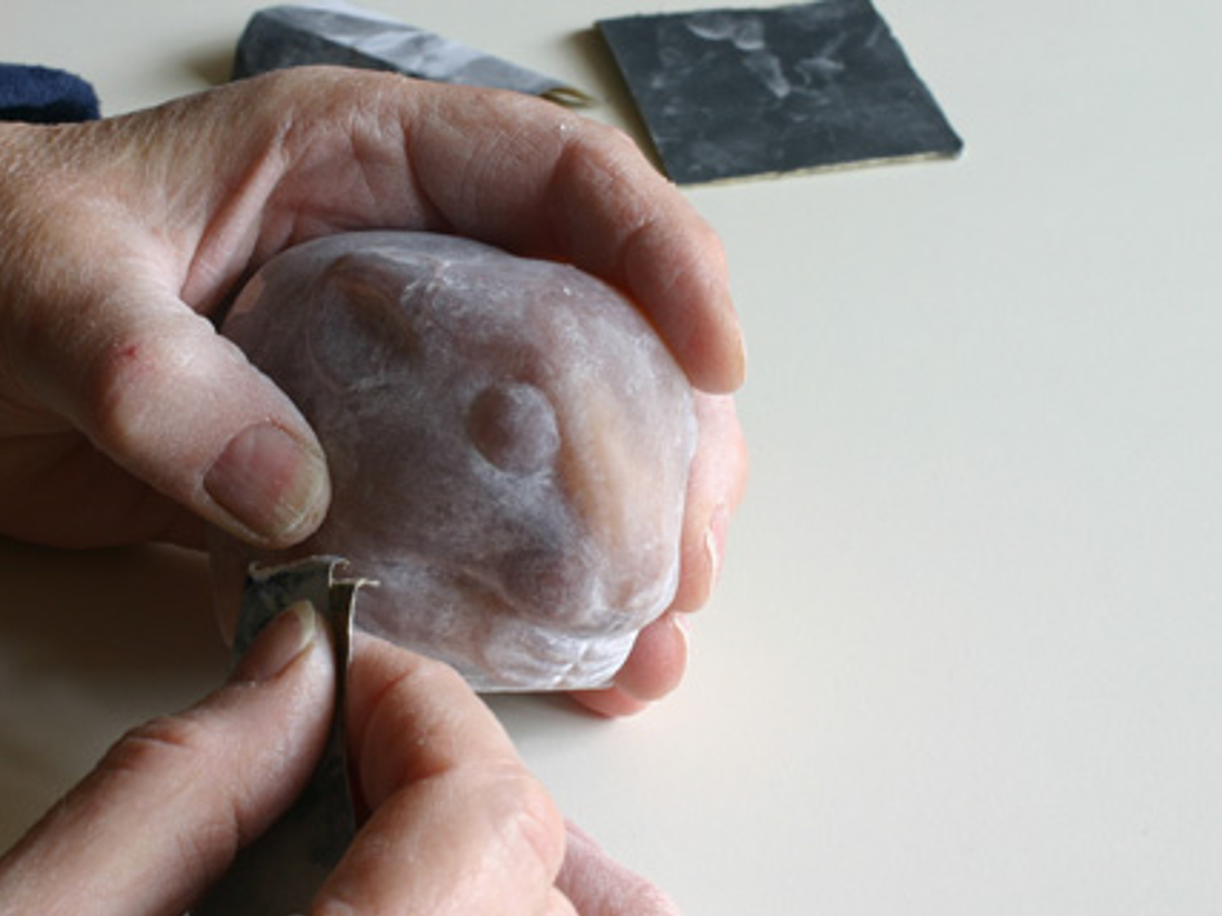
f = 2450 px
What's the camera's distance to point (942,556), in centimetres? Roughly is fine. Tell me briefly.
Roughly 49 centimetres.

Point (920,668) and point (1068,230): which one is nearer to the camera? Tell me briefly.
Looks like point (920,668).

How far from the camera would you say the carved mouse sculpture at (482,450) is, in centimetres? Roughly is fine. Tell me briefly.
I'd say 40 centimetres.

Measure how far point (920,668) and the carved mouse sculpture at (482,450) are from each other. Report lengths in centimetres. Roughly is fine. Tell me briefly.
Straight line: 11 centimetres.

does point (115,296) sit further than 17 centimetres away from the lens
Write 1 for yes and 0 for no.
1

Find the real distance, not the image one, between point (942,556) and point (115,296). Report lengths in centimetres. Roughly is fine. Tell me briefly.
I get 18 centimetres.

